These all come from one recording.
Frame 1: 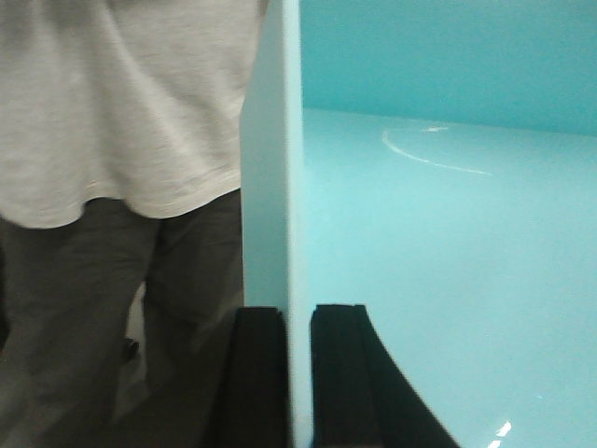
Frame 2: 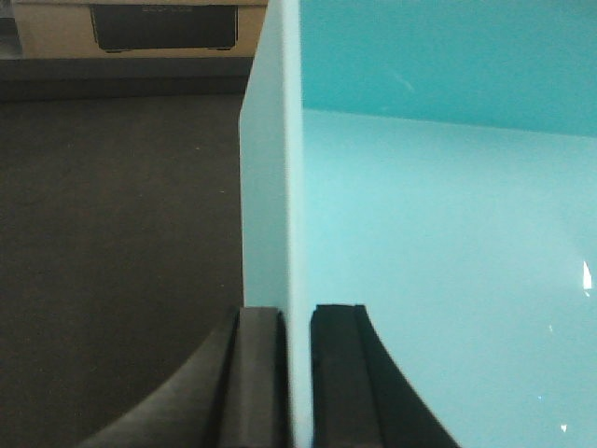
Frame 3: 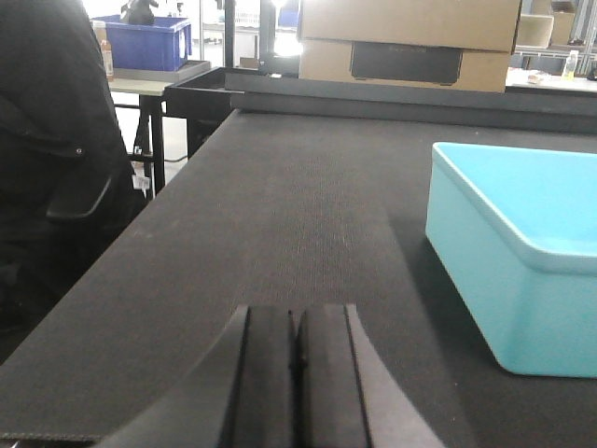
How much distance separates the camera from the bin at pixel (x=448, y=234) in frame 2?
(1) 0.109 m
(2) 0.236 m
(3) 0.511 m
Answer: (2)
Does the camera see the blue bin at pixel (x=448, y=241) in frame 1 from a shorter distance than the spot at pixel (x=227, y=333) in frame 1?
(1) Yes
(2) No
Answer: (2)
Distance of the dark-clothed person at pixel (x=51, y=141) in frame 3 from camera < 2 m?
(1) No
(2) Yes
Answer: (2)
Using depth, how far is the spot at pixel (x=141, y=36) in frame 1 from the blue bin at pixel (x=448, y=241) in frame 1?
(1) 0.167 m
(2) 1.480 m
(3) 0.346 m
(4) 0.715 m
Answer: (3)
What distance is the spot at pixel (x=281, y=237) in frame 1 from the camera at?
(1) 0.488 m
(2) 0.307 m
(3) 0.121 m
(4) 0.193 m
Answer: (3)
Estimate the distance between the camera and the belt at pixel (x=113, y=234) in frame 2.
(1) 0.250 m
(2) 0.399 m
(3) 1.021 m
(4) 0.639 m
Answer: (4)
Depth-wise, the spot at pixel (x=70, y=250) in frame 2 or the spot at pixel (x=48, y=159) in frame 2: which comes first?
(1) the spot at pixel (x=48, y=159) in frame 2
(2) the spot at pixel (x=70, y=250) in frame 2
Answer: (2)
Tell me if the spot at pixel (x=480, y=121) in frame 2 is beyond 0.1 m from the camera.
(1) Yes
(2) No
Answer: (1)
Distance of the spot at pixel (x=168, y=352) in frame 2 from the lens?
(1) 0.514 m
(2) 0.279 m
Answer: (1)
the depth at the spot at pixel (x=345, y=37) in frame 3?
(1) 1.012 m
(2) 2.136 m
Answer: (1)
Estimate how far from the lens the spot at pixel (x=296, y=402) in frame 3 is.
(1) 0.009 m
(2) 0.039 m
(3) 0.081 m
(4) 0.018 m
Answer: (3)
